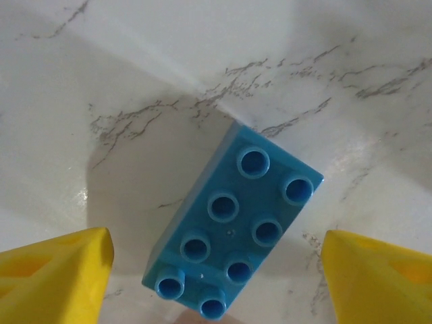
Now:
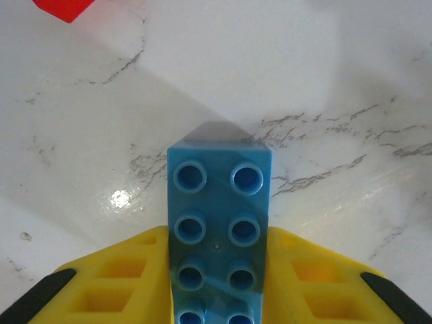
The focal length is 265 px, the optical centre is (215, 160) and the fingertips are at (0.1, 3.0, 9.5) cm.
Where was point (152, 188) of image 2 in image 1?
[117, 151]
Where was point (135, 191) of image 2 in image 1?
[99, 155]
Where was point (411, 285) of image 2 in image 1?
[378, 224]
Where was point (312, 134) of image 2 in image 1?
[278, 80]
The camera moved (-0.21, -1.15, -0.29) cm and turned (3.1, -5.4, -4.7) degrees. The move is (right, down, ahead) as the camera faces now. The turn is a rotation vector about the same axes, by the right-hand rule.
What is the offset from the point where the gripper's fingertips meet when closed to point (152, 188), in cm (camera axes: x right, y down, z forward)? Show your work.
Same point in image 1: (117, 151)
Lens distortion: small
Without the rotation = (117, 151) rotated by (-3.1, 5.4, 4.7) degrees = (145, 159)
Shift in y = 159 - 188 = -29 px
Pixels from centre = 159 - 160 = -1 px
Depth = (focal length × move down - pixels from centre × move ahead) / shift = (265 × (-1.15) - (-1) × (-0.29)) / (-29) = (-304.75 - 0.29) / (-29) = -305.04 / (-29) = 10.5 cm
Right of the camera = (x - centre x) × depth / focal length = (152 - 215) × 10.5 / 265 = -2.5 cm
Down from the camera = (y - centre y) × depth / focal length = (188 - 160) × 10.5 / 265 = 1.1 cm
Offset = (right, down, depth) - fingertips = (-2.5, 1.1, 10.5) - (0.1, 3.0, 9.5) = (-2.6, -1.9, 1.0) cm
Between the fingers? no
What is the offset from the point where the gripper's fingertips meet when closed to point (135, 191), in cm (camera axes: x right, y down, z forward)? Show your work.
Same point in image 1: (99, 155)
Lens distortion: small
Without the rotation = (99, 155) rotated by (-3.1, 5.4, 4.7) degrees = (128, 161)
Shift in y = 161 - 191 = -30 px
Pixels from centre = 161 - 160 = 1 px
Depth = (focal length × move down - pixels from centre × move ahead) / shift = (265 × (-1.15) - 1 × (-0.29)) / (-30) = (-304.75 - (-0.29)) / (-30) = -304.46 / (-30) = 10.1 cm
Right of the camera = (x - centre x) × depth / focal length = (135 - 215) × 10.1 / 265 = -3.0 cm
Down from the camera = (y - centre y) × depth / focal length = (191 - 160) × 10.1 / 265 = 1.2 cm
Offset = (right, down, depth) - fingertips = (-3.0, 1.2, 10.1) - (0.1, 3.0, 9.5) = (-3.1, -1.8, 0.6) cm
Between the fingers? maybe
